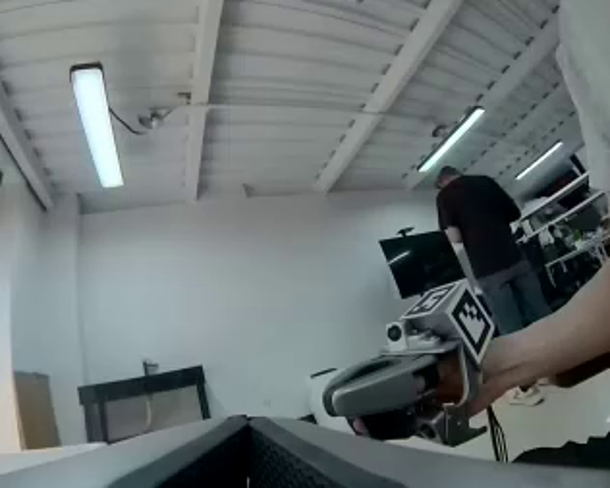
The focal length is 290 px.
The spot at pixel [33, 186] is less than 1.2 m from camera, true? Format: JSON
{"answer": false}
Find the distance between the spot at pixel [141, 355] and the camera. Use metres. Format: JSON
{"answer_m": 2.21}
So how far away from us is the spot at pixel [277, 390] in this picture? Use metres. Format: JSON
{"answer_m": 2.62}
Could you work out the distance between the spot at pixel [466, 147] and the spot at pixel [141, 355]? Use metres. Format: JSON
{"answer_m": 5.07}
